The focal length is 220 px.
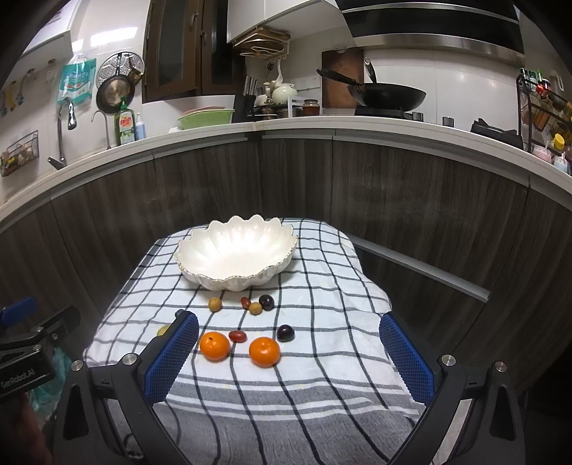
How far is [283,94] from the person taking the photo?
1082 millimetres

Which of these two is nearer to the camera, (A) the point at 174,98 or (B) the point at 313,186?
(B) the point at 313,186

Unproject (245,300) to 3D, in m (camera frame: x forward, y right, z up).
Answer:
(0.395, -0.080, -0.100)

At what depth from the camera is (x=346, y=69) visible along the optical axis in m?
0.90

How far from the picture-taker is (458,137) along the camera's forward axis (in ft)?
1.11

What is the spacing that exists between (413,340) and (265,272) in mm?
328

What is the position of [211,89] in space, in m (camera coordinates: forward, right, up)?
(1.116, -0.511, 1.040)

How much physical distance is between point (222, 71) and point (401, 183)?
1420 millimetres

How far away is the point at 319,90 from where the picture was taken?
1.09 meters

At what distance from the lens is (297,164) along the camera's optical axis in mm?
764

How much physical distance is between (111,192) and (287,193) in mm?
661

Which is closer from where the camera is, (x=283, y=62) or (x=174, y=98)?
(x=174, y=98)

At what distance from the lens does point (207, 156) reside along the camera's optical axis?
0.74 m

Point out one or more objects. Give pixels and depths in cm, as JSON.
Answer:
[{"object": "checked cloth", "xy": [322, 286], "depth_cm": 43.4}, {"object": "white scalloped bowl", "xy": [236, 248], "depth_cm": 57.8}]

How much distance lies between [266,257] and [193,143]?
511mm

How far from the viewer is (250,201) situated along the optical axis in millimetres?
964

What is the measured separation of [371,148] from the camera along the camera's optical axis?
54.5 cm

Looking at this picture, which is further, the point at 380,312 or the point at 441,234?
the point at 441,234
